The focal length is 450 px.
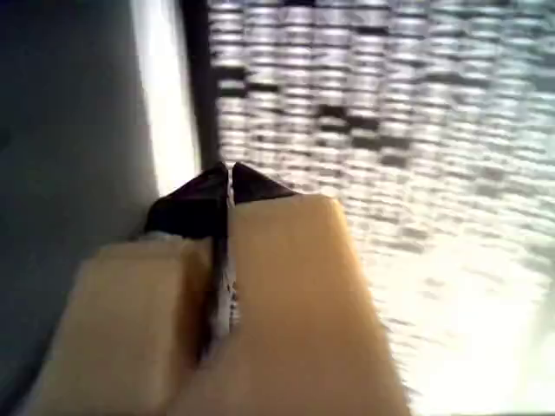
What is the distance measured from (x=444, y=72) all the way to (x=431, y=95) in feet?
0.101

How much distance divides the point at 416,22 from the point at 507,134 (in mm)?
179

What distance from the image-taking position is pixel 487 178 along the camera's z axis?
0.578m

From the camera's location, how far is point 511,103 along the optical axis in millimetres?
529

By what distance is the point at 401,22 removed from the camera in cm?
51.2

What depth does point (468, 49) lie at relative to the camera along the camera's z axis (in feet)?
1.676

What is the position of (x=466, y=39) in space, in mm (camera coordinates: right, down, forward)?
(208, -215, 506)

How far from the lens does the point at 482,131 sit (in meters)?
0.552

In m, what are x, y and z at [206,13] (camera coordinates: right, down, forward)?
(-0.099, -0.267, 0.555)

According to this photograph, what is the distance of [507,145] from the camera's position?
21.77 inches

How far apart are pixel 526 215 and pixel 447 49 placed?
24.5cm

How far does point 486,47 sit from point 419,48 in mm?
76

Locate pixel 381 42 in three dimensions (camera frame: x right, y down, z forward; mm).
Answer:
(114, -220, 528)

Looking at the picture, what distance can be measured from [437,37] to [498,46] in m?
0.069

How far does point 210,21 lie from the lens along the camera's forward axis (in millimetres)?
559

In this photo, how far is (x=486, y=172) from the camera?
575 millimetres

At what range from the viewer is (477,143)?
0.560m

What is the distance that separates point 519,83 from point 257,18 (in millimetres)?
325
